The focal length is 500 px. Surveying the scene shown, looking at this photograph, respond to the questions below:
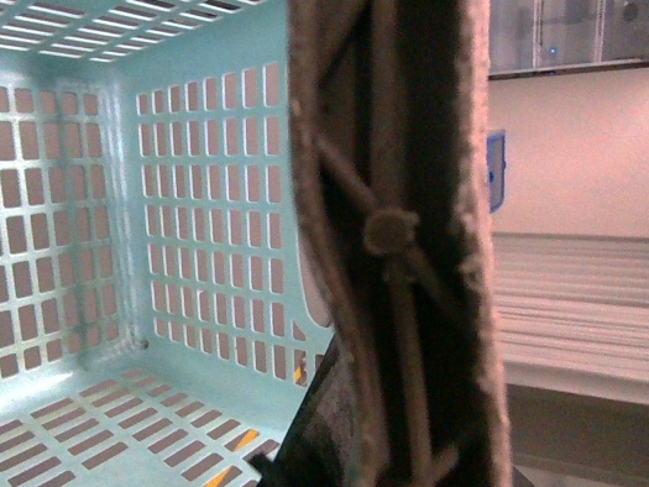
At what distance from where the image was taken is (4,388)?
0.949 ft

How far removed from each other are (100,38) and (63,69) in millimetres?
45

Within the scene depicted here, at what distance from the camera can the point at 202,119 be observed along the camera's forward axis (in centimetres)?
28.5

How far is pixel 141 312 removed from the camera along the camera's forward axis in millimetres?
346

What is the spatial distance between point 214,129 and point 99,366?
7.16 inches

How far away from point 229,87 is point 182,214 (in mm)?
87

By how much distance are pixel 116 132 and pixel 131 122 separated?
1.3 cm

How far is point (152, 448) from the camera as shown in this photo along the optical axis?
267 mm

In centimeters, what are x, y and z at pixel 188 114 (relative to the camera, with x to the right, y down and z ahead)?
(-8.0, -7.6, 28.9)

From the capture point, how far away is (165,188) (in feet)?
1.029

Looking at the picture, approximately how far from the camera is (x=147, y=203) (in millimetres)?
324

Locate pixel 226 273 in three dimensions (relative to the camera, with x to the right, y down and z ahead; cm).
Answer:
(-5.9, 1.8, 30.0)

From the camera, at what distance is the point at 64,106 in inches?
11.43

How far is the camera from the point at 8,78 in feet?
0.863

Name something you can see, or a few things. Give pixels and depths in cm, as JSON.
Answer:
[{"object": "basket", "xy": [69, 226], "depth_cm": 30.4}]
